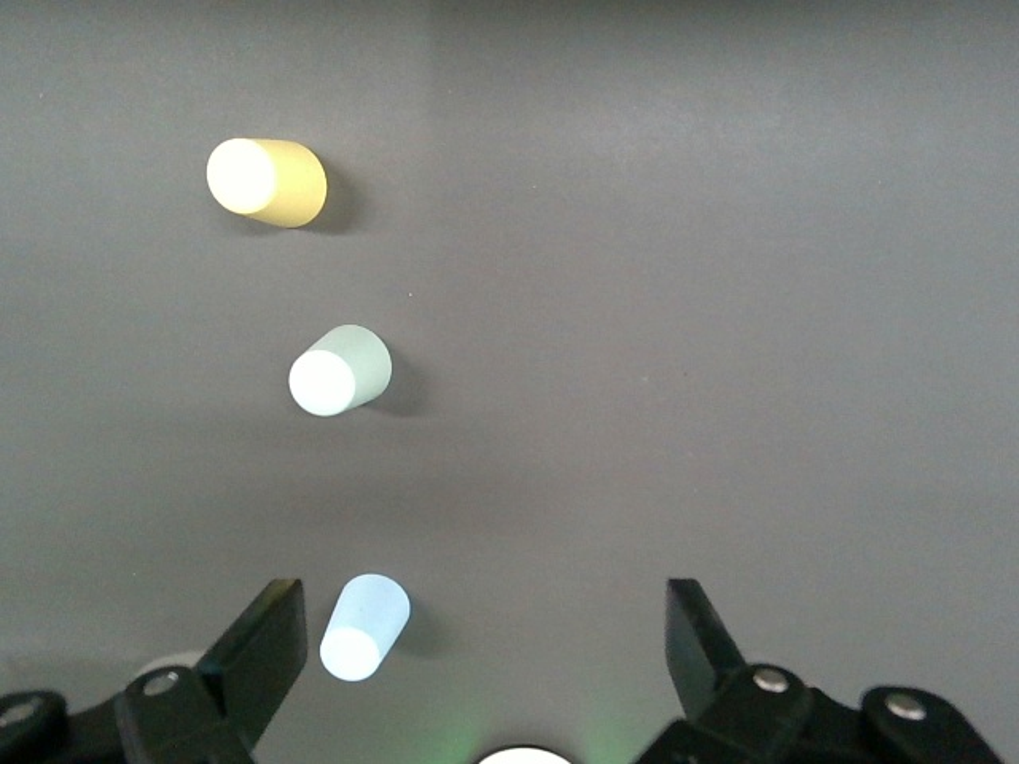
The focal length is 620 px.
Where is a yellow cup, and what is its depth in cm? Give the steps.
Pixel: (271, 182)
Endpoints: (207, 183), (325, 183)
Size in the image = 325 − 207 = 118 px
Actual size ≈ 10.0 cm
Depth = focal length × actual size / size in the image = 620 × 10.0 / 118 = 52.5 cm
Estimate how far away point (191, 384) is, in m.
0.612
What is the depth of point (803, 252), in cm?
54.5
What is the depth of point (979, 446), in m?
0.576
